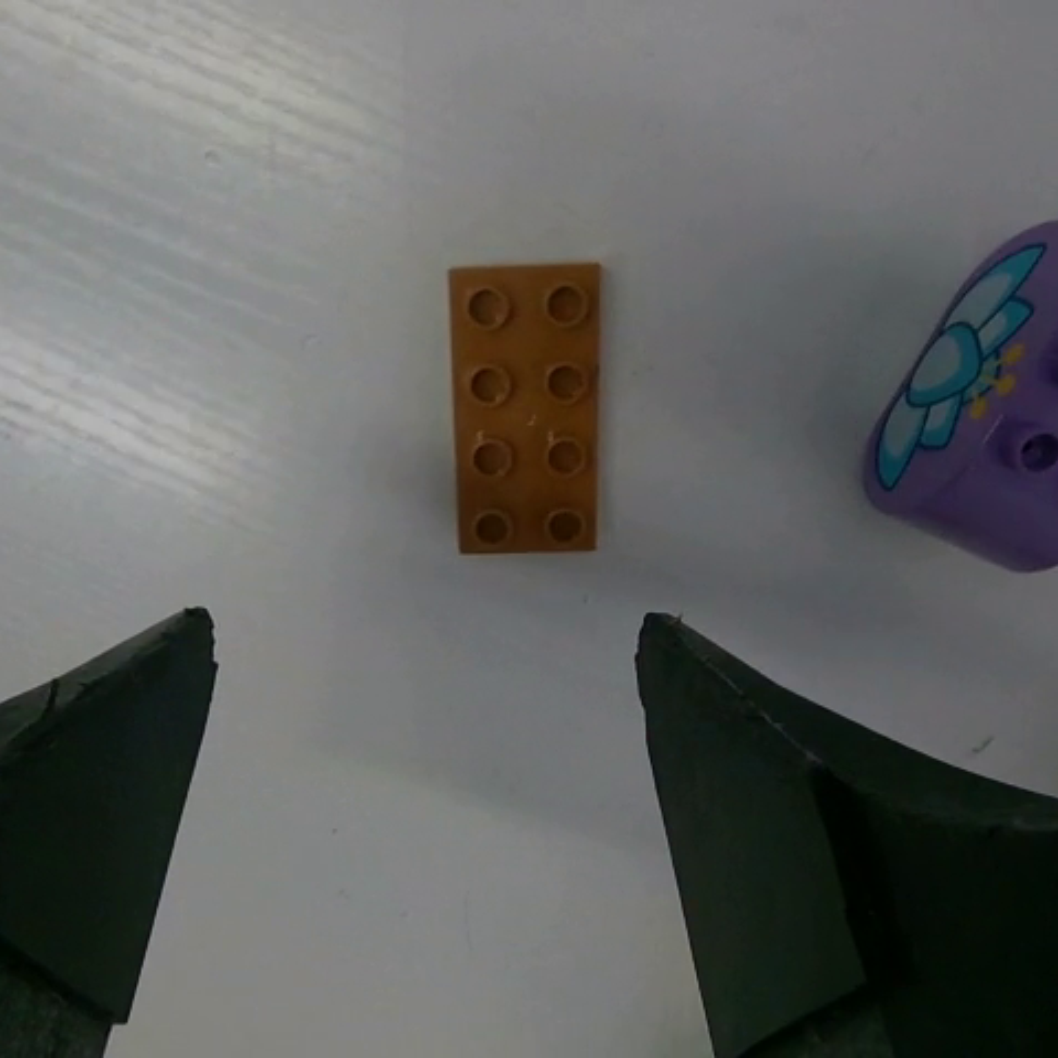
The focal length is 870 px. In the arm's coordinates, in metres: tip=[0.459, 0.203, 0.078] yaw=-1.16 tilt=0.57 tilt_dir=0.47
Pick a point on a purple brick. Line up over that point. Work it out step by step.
Purple brick: pixel (1003, 441)
Where the gripper would land: (442, 526)
Gap right in the picture ≈ 0.105 m
Gap up in the picture ≈ 0.029 m
Picture right, in the arm's axes = (cos(yaw), sin(yaw)) = (cos(-1.16), sin(-1.16)) = (0.399, -0.917)
Picture up, in the arm's axes = (-sin(yaw), cos(yaw)) = (0.917, 0.399)
Move = gap right × picture right + gap up × picture up = 0.105 × (0.399, -0.917) + 0.029 × (0.917, 0.399) = (0.068, -0.085) m
Target = tip + move = (0.459, 0.203) + (0.068, -0.085) = (0.527, 0.118) m
Length of the move = √(0.068² + (-0.085)²) = 0.109 m
Lined up already (within 0.02 m)? 0.109 ≥ 0.02, so no
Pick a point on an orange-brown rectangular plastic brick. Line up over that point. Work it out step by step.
Orange-brown rectangular plastic brick: pixel (525, 325)
Where the gripper would land: (442, 526)
Gap right in the picture ≈ 0.019 m
Gap up in the picture ≈ 0.048 m
Picture right, in the arm's axes = (cos(yaw), sin(yaw)) = (cos(-1.16), sin(-1.16)) = (0.399, -0.917)
Picture up, in the arm's axes = (-sin(yaw), cos(yaw)) = (0.917, 0.399)
Move = gap right × picture right + gap up × picture up = 0.019 × (0.399, -0.917) + 0.048 × (0.917, 0.399) = (0.052, 0.002) m
Target = tip + move = (0.459, 0.203) + (0.052, 0.002) = (0.511, 0.205) m
Length of the move = √(0.052² + 0.002²) = 0.052 m
Lined up already (within 0.02 m)? 0.052 ≥ 0.02, so no
